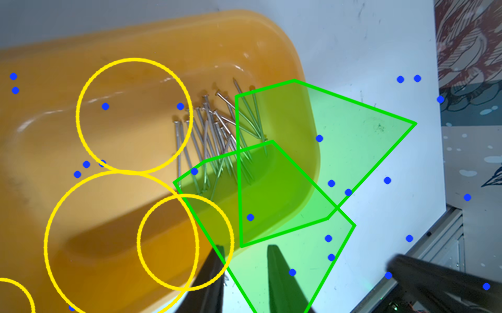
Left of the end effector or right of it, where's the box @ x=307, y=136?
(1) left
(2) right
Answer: (2) right
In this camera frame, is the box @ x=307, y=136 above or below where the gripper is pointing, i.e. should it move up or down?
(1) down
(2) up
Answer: (2) up
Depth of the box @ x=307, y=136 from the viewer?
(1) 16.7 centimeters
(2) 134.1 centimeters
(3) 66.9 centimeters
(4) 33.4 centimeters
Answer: (1) 16.7 centimeters
